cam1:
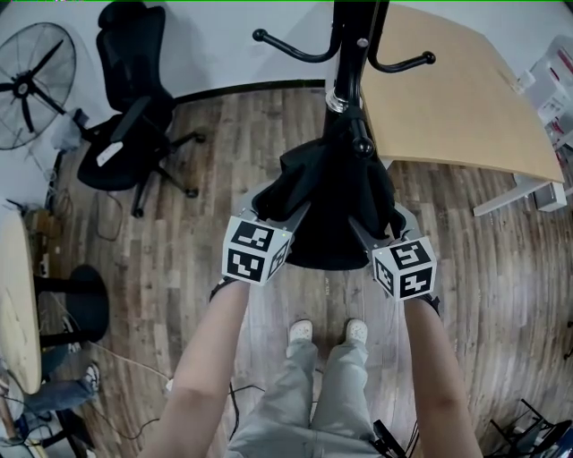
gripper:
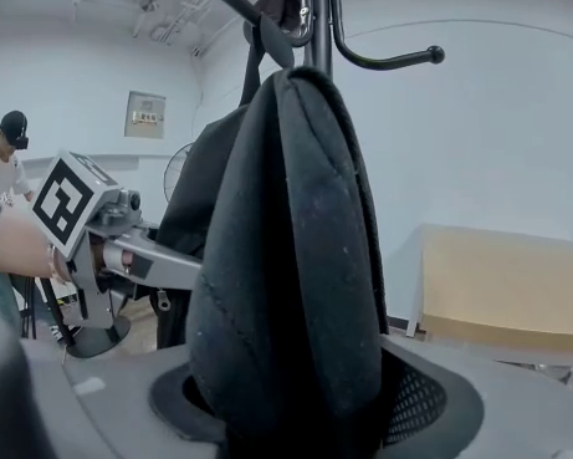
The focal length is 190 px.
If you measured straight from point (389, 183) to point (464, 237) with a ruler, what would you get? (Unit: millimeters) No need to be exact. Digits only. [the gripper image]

554

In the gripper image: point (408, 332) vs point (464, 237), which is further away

point (408, 332)

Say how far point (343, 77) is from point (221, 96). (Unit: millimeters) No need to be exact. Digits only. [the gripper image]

1466

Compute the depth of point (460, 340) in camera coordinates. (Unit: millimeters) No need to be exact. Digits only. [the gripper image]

146

